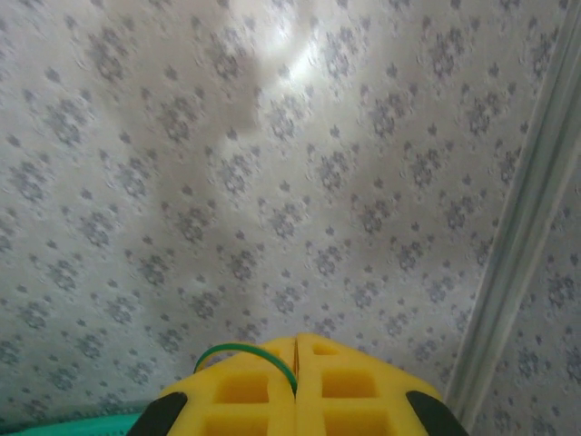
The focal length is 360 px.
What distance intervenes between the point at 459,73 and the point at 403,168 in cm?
11.9

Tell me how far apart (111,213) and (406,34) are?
1.275 ft

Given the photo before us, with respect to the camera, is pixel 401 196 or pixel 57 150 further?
pixel 401 196

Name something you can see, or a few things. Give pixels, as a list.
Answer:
- green cable (241, 347)

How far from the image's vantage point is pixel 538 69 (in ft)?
1.290

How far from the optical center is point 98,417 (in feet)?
1.798

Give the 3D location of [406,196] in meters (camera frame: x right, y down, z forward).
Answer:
(0.146, -0.028, 0.452)

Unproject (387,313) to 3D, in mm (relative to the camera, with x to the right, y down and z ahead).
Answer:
(146, 146, 543)

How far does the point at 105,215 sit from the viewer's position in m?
0.425

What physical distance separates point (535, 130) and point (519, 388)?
36.5 cm

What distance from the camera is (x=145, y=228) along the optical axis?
438 millimetres

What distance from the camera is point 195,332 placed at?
0.525 meters

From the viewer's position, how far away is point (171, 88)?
1.204 feet

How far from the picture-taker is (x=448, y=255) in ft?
1.650

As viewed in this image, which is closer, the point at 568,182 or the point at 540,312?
the point at 568,182

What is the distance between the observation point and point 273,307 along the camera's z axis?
1.692 feet

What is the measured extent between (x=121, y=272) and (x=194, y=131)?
0.712ft

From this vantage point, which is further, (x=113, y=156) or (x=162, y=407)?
(x=113, y=156)
